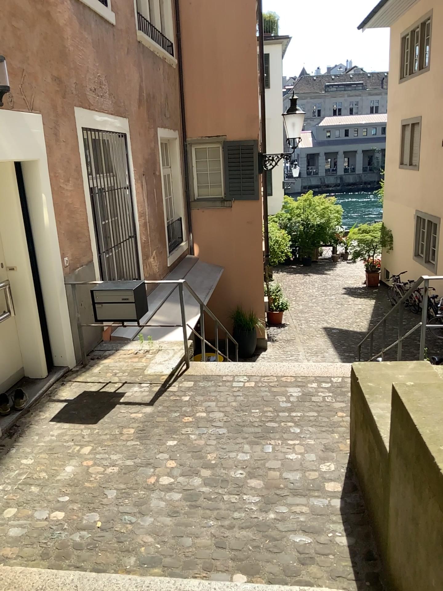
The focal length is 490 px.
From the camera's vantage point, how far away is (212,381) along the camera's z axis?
4480 millimetres

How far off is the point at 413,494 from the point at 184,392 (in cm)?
268

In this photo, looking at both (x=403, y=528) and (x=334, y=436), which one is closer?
(x=403, y=528)

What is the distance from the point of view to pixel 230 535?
265 cm

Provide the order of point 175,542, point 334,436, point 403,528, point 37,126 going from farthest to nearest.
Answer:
point 37,126, point 334,436, point 175,542, point 403,528

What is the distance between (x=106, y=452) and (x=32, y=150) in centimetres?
250

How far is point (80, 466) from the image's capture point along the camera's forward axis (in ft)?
10.9

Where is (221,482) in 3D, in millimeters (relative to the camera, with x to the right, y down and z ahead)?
(-6, 1190, 3092)

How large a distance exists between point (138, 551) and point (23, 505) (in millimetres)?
882

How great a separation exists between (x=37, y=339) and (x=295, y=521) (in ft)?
10.0

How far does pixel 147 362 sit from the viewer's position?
16.1 ft

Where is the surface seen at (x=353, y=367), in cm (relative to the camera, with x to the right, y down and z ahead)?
(80, 45, 301)

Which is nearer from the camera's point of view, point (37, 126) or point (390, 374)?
point (390, 374)

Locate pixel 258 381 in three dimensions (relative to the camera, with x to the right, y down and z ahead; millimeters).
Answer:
(327, 792, 4453)

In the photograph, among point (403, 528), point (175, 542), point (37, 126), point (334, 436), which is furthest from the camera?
point (37, 126)

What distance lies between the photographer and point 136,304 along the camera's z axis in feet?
14.8

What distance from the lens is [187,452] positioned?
11.3 feet

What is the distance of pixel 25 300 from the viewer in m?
4.56

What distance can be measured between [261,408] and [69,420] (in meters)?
1.54

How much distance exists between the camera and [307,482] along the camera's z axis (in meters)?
3.05

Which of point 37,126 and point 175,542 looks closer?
point 175,542

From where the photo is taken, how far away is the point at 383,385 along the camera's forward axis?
2.54 m

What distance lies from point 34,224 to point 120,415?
1867 mm
